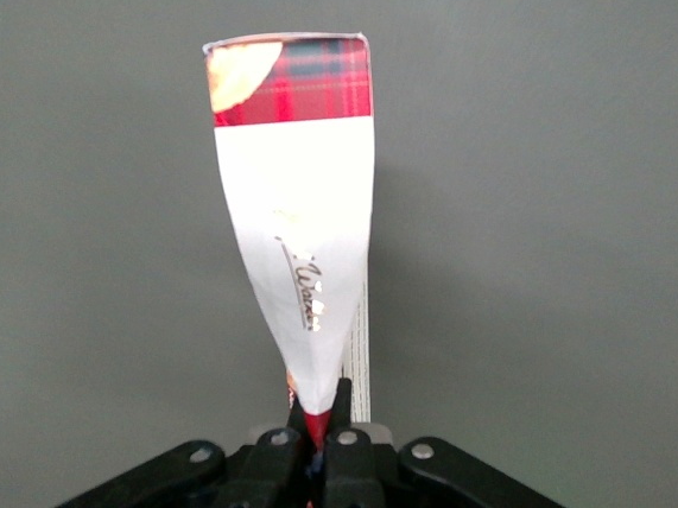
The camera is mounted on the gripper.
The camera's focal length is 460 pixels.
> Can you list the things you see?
I see a white and red plaid package, my black gripper fingers with metal screws, and a plain background.
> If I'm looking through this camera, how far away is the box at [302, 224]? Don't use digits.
Twelve centimetres
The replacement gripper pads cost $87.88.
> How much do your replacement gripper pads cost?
$87.88
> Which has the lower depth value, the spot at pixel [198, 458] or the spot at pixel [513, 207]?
The spot at pixel [198, 458]
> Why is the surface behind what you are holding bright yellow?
The surface behind it is not yellow; it is plain grey.
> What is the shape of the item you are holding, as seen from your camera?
It is broad at the top and tapers to a narrow point at the bottom.
